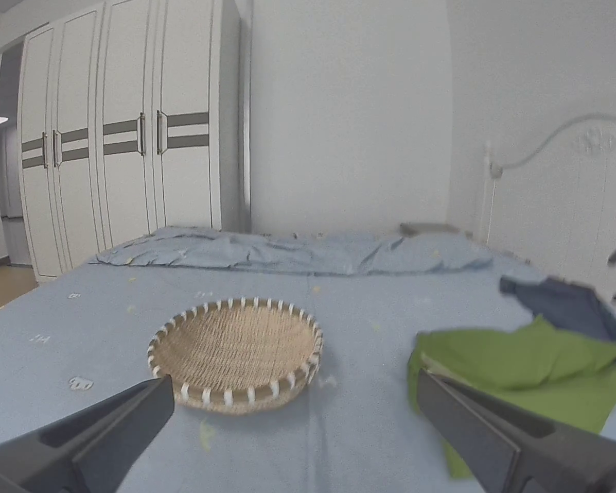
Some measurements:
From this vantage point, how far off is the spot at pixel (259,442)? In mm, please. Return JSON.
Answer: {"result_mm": 292}
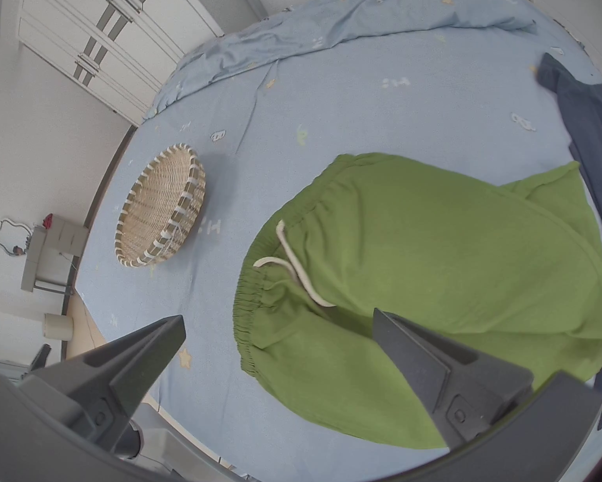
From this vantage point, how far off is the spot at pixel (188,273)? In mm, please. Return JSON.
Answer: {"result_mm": 338}
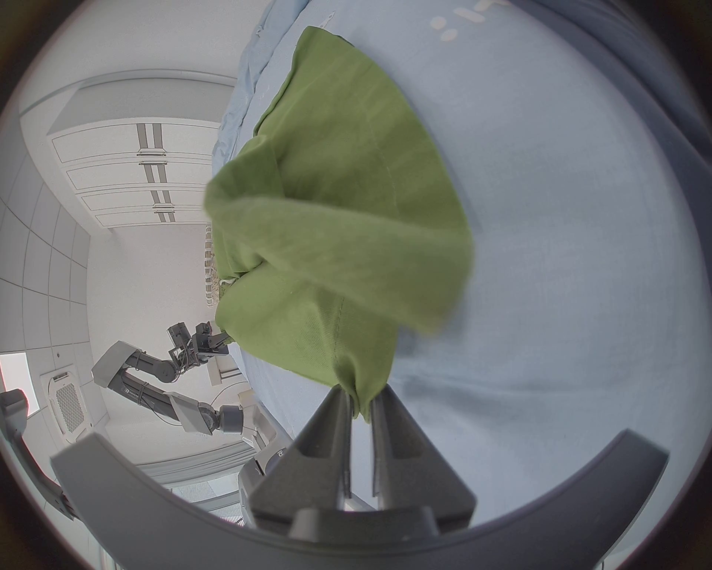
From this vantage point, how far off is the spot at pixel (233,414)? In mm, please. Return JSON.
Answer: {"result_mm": 414}
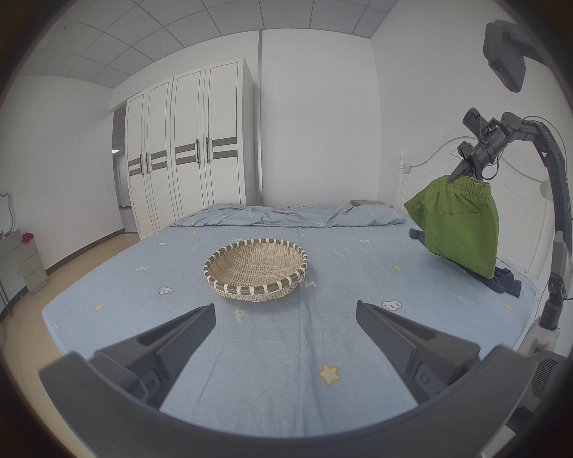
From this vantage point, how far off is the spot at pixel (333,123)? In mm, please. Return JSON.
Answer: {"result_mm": 1622}
